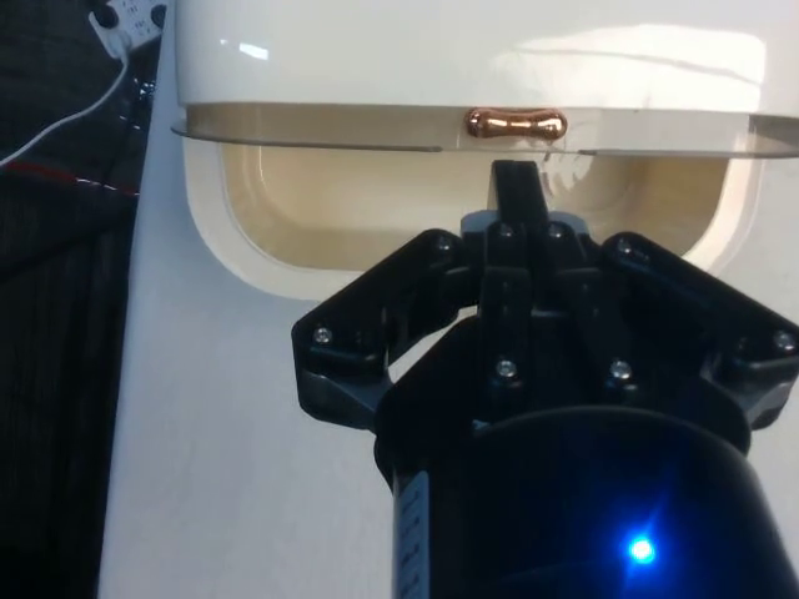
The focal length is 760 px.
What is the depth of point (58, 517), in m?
1.467
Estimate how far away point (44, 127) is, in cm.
139.7
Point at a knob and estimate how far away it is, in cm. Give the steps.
Location: (517, 124)
Edge pixels: (464, 123), (567, 125)
Size in pixels = sqrt((567 - 464)**2 + (125 - 123)**2) = 103 px
True size ~ 4.5 cm
Distance from the camera = focal length * true size / size in pixels = 760 * 4.5 / 103 = 33.2 cm
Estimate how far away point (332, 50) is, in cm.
32.1
